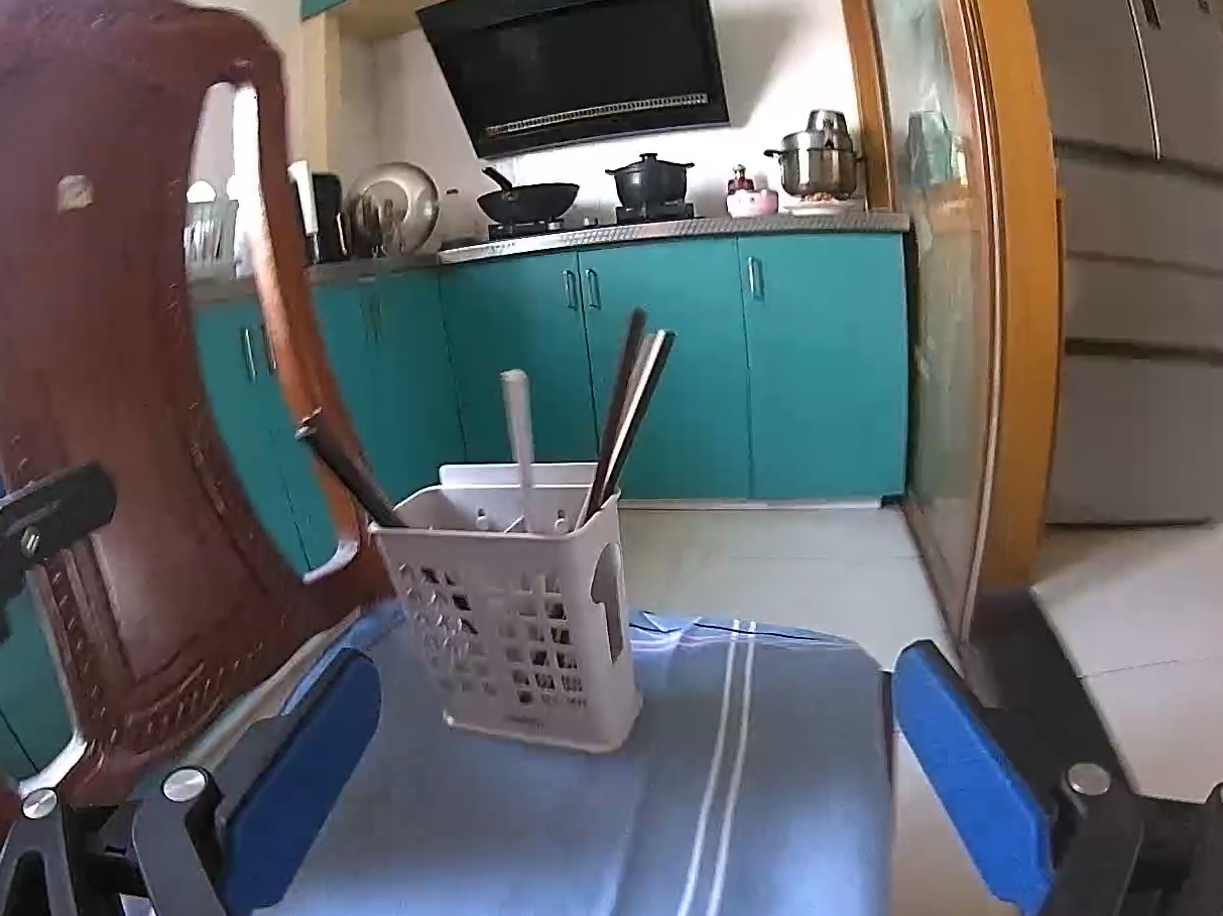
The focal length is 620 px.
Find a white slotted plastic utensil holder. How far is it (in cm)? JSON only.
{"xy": [517, 623], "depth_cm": 33.2}
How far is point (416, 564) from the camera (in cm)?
33.8
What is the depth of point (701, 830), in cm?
27.8
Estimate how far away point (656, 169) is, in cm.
160.4
